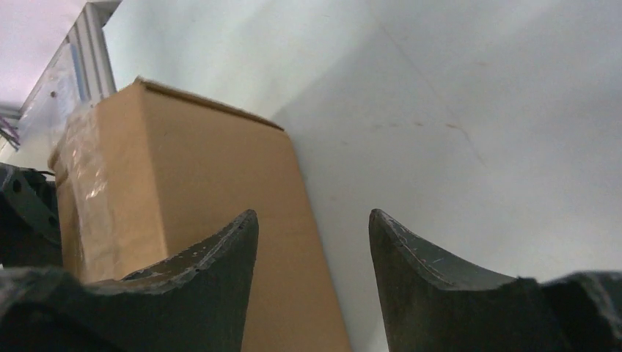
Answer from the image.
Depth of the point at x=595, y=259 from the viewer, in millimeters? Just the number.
146
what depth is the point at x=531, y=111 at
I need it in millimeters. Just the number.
163
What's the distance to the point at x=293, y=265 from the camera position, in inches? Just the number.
8
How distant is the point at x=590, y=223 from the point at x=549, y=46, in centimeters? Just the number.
9
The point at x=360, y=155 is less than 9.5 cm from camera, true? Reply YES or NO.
NO
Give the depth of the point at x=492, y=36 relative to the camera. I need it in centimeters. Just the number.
18
